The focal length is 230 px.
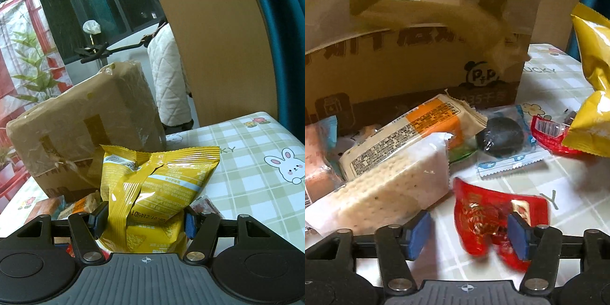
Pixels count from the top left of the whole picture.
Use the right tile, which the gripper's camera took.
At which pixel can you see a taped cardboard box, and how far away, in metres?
(380, 45), 0.171 metres

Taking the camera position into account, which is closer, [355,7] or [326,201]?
[326,201]

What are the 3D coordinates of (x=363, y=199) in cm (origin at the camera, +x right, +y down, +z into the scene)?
(-5.3, 2.6, 12.0)

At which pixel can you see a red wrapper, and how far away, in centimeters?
(547, 135), 22.7 centimeters

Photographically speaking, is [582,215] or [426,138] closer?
[426,138]

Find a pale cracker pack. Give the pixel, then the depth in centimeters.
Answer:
(389, 197), 13.3 centimeters

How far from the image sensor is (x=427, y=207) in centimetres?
17.3

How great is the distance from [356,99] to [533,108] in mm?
213

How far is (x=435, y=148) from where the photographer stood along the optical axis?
14.8 centimetres

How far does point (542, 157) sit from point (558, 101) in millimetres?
146

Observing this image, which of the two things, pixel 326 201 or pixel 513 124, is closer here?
pixel 326 201

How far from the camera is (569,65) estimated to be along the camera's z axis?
440mm

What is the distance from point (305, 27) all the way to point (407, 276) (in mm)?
183

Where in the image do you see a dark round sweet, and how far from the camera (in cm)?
(501, 138), 21.0 cm

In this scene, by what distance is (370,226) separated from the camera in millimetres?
129

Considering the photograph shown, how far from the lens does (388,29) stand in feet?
0.536

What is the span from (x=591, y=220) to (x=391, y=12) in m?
0.241

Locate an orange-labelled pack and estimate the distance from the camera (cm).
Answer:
[411, 135], 16.4 cm

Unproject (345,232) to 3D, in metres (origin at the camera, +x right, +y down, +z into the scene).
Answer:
(-0.049, 0.034, 0.088)

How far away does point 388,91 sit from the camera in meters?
0.205

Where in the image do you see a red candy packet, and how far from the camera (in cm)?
(488, 218), 14.2 cm

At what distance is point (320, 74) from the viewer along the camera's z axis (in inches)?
6.46

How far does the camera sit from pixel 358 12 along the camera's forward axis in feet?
0.468
